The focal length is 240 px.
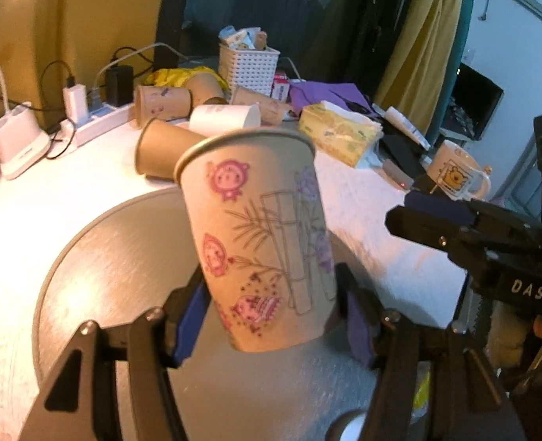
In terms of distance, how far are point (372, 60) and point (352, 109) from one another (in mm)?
610

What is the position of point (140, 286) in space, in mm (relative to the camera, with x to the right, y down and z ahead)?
(-105, 54, 170)

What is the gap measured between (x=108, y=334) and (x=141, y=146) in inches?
7.78

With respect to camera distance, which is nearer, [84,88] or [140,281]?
[140,281]

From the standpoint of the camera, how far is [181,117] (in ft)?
1.132

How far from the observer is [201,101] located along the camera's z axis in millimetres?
329

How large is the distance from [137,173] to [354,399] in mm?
320

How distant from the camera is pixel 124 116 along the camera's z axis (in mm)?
320

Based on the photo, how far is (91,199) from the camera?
216 millimetres

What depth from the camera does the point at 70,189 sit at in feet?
0.703

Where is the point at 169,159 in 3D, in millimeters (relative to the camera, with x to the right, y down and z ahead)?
(-104, -61, 227)

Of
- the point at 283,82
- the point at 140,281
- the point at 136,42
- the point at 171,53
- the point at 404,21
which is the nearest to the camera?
the point at 140,281

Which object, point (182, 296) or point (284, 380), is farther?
point (284, 380)

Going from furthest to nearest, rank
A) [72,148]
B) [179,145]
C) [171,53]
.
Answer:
[171,53] > [72,148] > [179,145]

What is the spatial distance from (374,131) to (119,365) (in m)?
0.421

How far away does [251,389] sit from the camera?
137 millimetres

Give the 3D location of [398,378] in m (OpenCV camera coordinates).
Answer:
(0.035, 0.044, 0.049)

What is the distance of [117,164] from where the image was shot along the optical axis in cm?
26.2

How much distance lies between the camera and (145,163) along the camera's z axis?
222mm

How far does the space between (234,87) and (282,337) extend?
0.440 meters

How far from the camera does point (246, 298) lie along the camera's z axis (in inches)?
3.46

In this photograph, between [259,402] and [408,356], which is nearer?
[408,356]

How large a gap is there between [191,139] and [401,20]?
104.0cm
